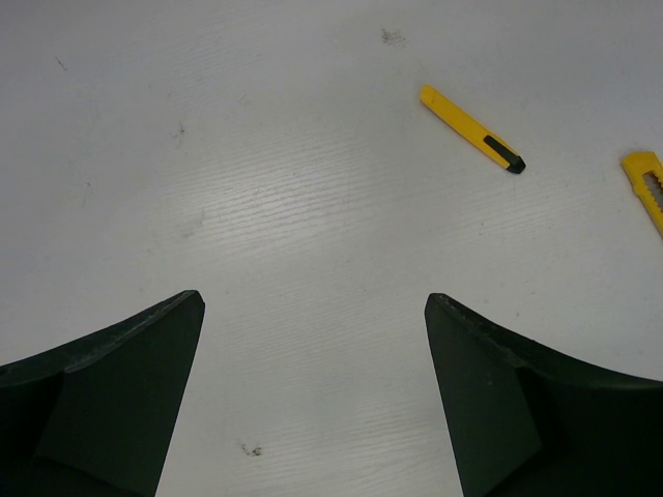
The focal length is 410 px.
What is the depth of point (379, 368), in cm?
31.7
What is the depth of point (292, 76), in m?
0.337
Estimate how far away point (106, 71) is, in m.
0.355
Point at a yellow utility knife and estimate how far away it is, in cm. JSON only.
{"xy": [442, 108], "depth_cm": 31.6}
